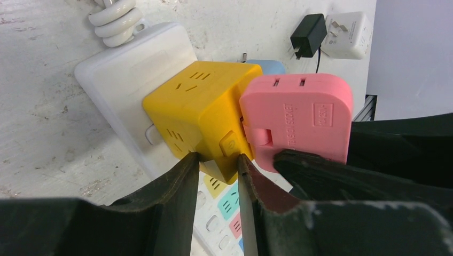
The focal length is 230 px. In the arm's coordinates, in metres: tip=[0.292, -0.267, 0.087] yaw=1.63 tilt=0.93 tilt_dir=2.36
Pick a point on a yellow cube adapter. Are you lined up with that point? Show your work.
Yellow cube adapter: pixel (203, 106)
Spot straight below the gripper: (217, 157)
Gap right in the picture ≈ -0.017 m
Gap up in the picture ≈ 0.037 m
Picture right, in the arm's axes = (cos(yaw), sin(yaw)) = (cos(1.63), sin(1.63)) = (-0.059, 0.998)
Picture up, in the arm's axes = (-sin(yaw), cos(yaw)) = (-0.998, -0.059)
Move = gap right × picture right + gap up × picture up = -0.017 × (-0.059, 0.998) + 0.037 × (-0.998, -0.059) = (-0.036, -0.019) m
Goal = tip + move = (0.292, -0.267) + (-0.036, -0.019) = (0.256, -0.286) m
Length of the move = √((-0.036)² + (-0.019)²) = 0.041 m
Lined up (within 0.02 m)? 0.041 ≥ 0.02, so no
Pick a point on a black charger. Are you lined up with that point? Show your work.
Black charger: pixel (309, 34)
Spot straight below the gripper: (217, 157)
Gap right in the picture ≈ 0.211 m
Gap up in the picture ≈ 0.089 m
Picture right, in the arm's axes = (cos(yaw), sin(yaw)) = (cos(1.63), sin(1.63)) = (-0.059, 0.998)
Picture up, in the arm's axes = (-sin(yaw), cos(yaw)) = (-0.998, -0.059)
Move = gap right × picture right + gap up × picture up = 0.211 × (-0.059, 0.998) + 0.089 × (-0.998, -0.059) = (-0.101, 0.205) m
Goal = tip + move = (0.292, -0.267) + (-0.101, 0.205) = (0.191, -0.062) m
Length of the move = √((-0.101)² + 0.205²) = 0.229 m
Lined up (within 0.02 m)? 0.229 ≥ 0.02, so no
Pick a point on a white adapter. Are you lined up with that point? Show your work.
White adapter: pixel (347, 34)
Spot straight below the gripper: (217, 157)
Gap right in the picture ≈ 0.295 m
Gap up in the picture ≈ 0.093 m
Picture right, in the arm's axes = (cos(yaw), sin(yaw)) = (cos(1.63), sin(1.63)) = (-0.059, 0.998)
Picture up, in the arm's axes = (-sin(yaw), cos(yaw)) = (-0.998, -0.059)
Move = gap right × picture right + gap up × picture up = 0.295 × (-0.059, 0.998) + 0.093 × (-0.998, -0.059) = (-0.110, 0.289) m
Goal = tip + move = (0.292, -0.267) + (-0.110, 0.289) = (0.182, 0.022) m
Length of the move = √((-0.110)² + 0.289²) = 0.309 m
Lined up (within 0.02 m)? 0.309 ≥ 0.02, so no
